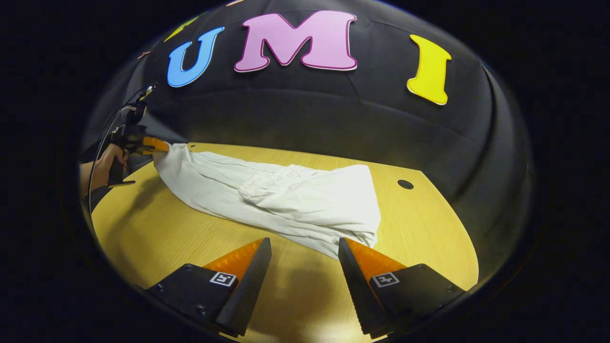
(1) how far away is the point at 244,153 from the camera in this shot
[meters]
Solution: The point at 244,153 sits about 0.532 m away.
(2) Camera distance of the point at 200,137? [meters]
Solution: Maybe 0.592 m.
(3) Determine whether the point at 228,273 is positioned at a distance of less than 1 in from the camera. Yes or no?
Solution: no
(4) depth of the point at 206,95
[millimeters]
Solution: I'd say 420 mm.
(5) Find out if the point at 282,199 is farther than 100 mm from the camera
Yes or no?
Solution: yes
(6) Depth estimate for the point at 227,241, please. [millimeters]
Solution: I'd say 217 mm.
